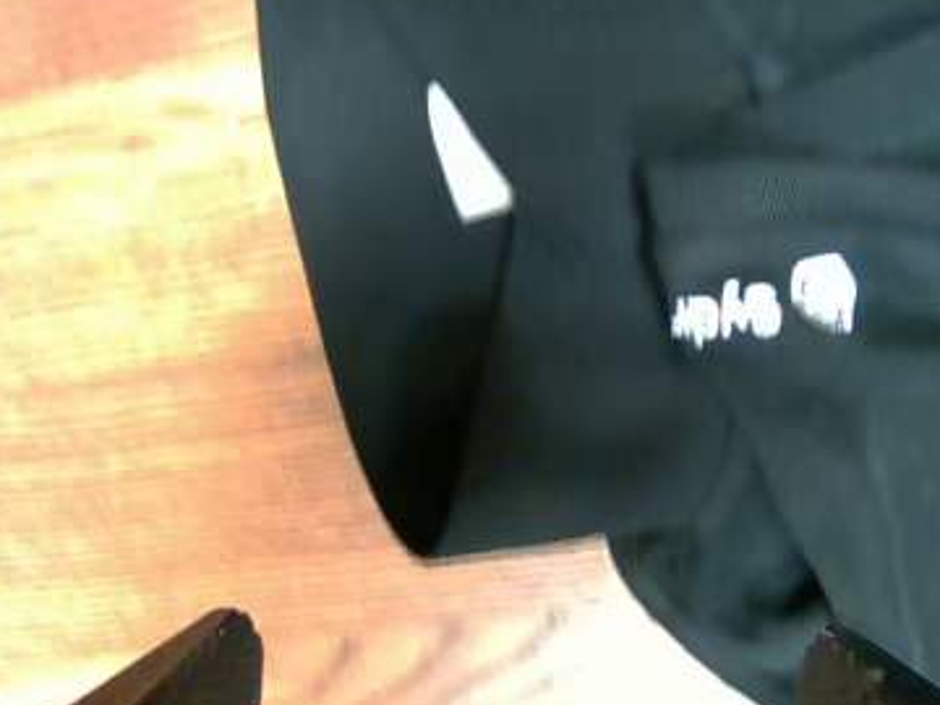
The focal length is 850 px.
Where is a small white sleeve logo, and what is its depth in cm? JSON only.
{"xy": [821, 285], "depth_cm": 20.4}
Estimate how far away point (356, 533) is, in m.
0.238
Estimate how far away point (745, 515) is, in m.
0.224
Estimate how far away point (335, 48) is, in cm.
19.8
